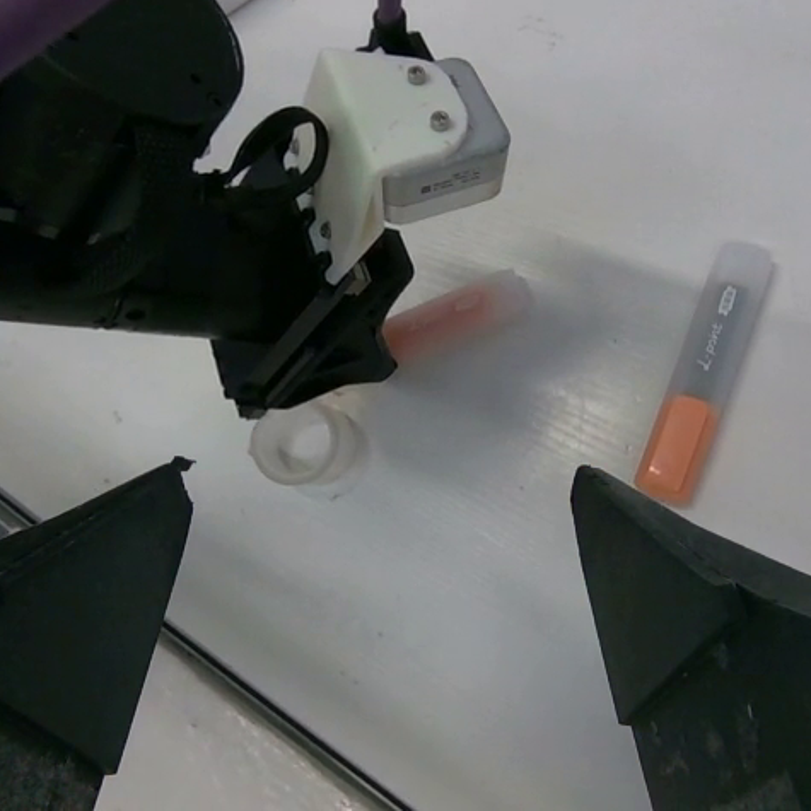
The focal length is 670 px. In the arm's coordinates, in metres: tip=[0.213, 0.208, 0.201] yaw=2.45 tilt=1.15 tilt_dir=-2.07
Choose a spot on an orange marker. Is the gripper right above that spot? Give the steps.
Orange marker: pixel (724, 320)
Where the gripper would land: (548, 522)
Gap right in the picture ~ 0.083 m
Gap up in the picture ~ 0.083 m
Picture right, in the arm's axes = (cos(yaw), sin(yaw)) = (cos(2.45), sin(2.45)) = (-0.770, 0.638)
Picture up, in the arm's axes = (-sin(yaw), cos(yaw)) = (-0.638, -0.770)
Move = gap right * picture right + gap up * picture up = 0.083 * (-0.770, 0.638) + 0.083 * (-0.638, -0.770) = (-0.117, -0.011) m
Target = tip + move = (0.213, 0.208) + (-0.117, -0.011) = (0.096, 0.197) m
Distance to move = sqrt((-0.117)**2 + (-0.011)**2) = 0.118 m
Lined up (within 0.02 m)? 0.118 >= 0.02, so no
